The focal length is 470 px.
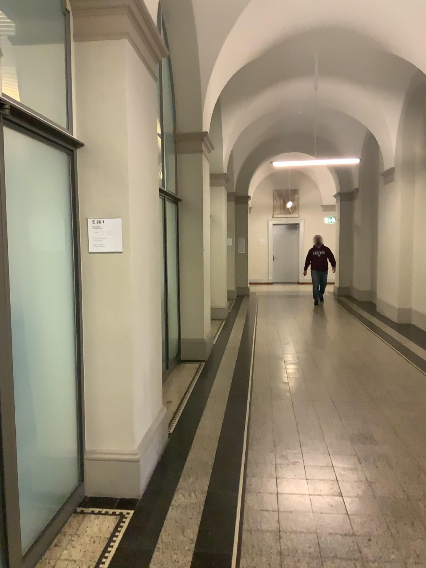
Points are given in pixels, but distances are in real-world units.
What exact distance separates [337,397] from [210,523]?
247 cm

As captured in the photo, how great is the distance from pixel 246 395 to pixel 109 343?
2313mm

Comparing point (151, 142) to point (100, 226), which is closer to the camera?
point (100, 226)

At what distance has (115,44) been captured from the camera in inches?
110

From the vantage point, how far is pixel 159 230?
141 inches

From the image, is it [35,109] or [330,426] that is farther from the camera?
[330,426]

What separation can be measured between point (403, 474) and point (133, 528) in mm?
1840

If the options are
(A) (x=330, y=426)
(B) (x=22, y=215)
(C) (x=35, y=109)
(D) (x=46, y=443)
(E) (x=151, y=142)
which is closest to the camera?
(B) (x=22, y=215)

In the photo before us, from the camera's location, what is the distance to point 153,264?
345 cm

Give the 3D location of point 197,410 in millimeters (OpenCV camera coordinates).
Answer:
(-137, 1246, 4438)

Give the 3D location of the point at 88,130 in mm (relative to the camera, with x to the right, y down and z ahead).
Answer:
(-745, -887, 2854)

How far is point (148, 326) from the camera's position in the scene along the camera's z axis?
333 centimetres

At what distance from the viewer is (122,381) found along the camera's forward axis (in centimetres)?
294

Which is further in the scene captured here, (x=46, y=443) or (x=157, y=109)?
(x=157, y=109)

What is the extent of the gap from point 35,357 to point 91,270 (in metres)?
0.71

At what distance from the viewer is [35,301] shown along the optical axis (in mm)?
2473

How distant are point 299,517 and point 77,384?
1545 mm

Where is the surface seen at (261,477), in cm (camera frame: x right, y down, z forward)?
(34, 134, 318)

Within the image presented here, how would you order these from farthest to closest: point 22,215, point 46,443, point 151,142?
point 151,142, point 46,443, point 22,215

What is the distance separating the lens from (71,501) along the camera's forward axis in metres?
2.79

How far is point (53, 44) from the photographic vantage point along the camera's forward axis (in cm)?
249

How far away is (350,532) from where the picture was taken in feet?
8.44

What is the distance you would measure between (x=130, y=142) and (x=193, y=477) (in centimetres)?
222
